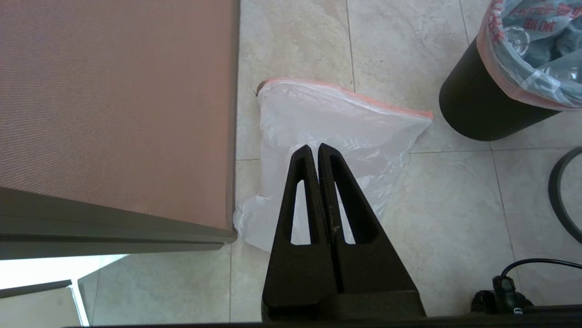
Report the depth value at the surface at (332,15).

32.8 inches

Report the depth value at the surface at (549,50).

22.7 inches

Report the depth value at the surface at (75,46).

8.8 inches

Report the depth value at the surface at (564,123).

27.3 inches

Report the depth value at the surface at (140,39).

12.4 inches

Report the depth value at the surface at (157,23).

14.0 inches

